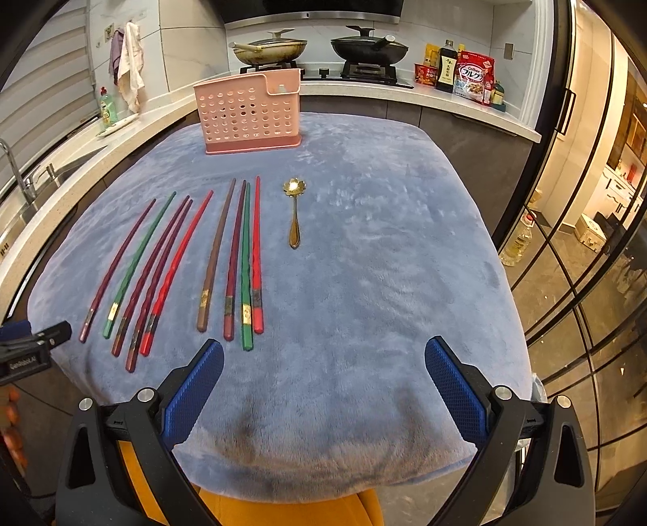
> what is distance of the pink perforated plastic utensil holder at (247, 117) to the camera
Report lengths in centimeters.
35.5
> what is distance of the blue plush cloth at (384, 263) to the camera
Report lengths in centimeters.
24.1
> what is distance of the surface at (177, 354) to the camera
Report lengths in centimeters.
17.4
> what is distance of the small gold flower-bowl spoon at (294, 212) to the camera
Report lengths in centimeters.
28.6
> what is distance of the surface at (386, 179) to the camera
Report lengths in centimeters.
34.0
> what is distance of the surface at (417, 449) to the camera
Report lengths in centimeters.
13.5
